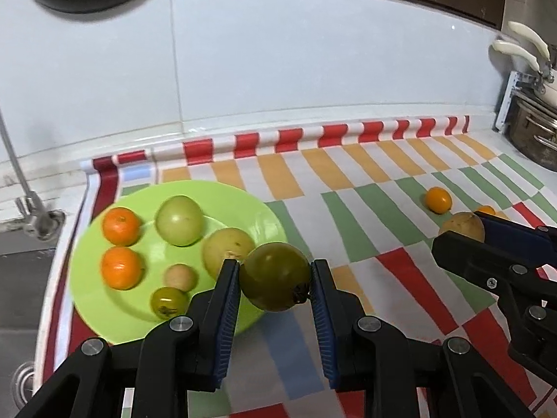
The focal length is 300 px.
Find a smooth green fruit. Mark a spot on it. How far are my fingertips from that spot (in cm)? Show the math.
Where the fingertips would meet: pixel (274, 270), depth ≈ 13.1 cm
Smooth green fruit: pixel (179, 217), depth ≈ 27.5 cm
Forward = object depth − fingertip depth = 27.5 − 13.1 = 14.4 cm
Right of the fingertips ≈ -9.1 cm
Down from the fingertips ≈ -1.0 cm
Straight-line distance = √(forward² + right² + down²) = √(14.4² + (-9.1)² + (-1.0)²) = 17.1 cm
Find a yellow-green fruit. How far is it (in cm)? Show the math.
Pixel: (276, 273)
Opposite edges: (239, 276), (310, 276)
Apparent size = 310 − 239 = 71 px
Real size ≈ 2.8 cm
Distance = focal length × real size / apparent size = 300 × 2.8 / 71 = 11.8 cm
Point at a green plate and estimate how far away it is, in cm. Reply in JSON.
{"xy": [121, 317], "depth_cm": 21.6}
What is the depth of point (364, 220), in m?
0.340
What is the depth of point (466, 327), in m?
0.218
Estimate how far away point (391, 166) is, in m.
0.438
